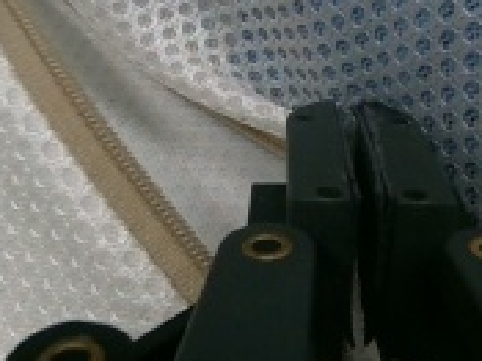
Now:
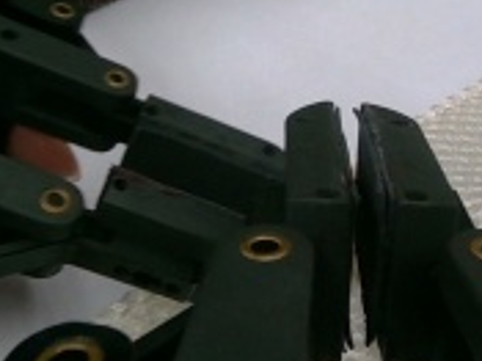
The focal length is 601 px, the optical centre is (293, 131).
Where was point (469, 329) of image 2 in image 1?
on the gripper
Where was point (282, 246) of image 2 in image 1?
on the gripper
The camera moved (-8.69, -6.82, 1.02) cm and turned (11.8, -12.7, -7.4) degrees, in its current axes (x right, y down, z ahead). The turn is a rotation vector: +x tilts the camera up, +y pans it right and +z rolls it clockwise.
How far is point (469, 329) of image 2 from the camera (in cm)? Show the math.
Same point in image 1: it moves with the camera, so can't triangulate
Estimated depth ≈ 6.2 cm
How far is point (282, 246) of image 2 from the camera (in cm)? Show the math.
Same point in image 1: it moves with the camera, so can't triangulate
Estimated depth ≈ 7.2 cm
